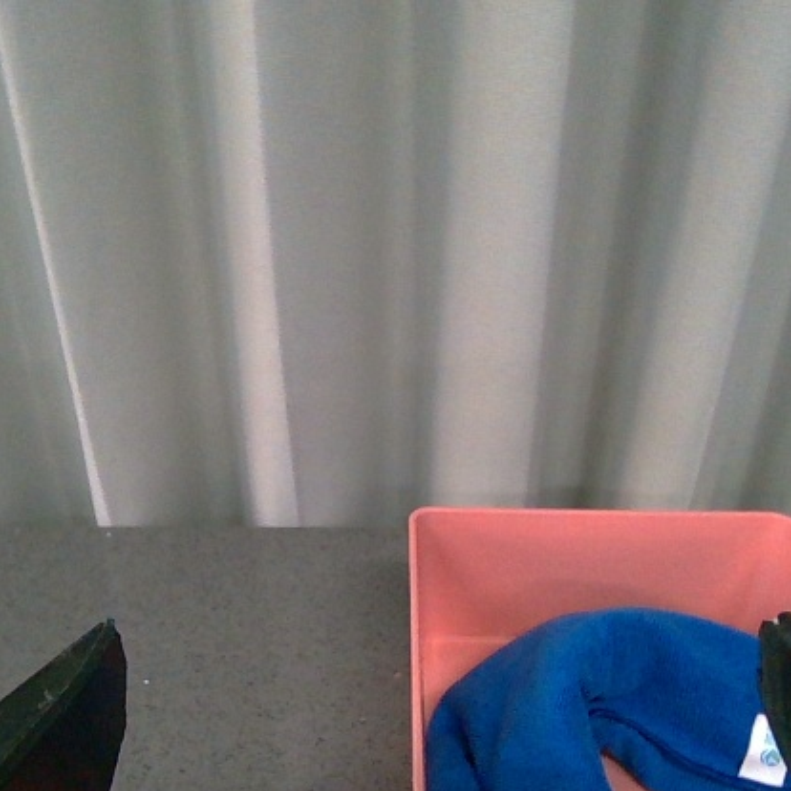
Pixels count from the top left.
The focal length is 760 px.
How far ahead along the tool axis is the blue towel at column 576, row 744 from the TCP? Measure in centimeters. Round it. About 17 centimeters
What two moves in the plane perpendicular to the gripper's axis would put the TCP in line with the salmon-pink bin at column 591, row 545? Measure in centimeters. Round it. Right: 14 centimeters, down: 23 centimeters
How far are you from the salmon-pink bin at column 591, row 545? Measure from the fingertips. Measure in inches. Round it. About 17 inches
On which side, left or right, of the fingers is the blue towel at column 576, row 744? Right
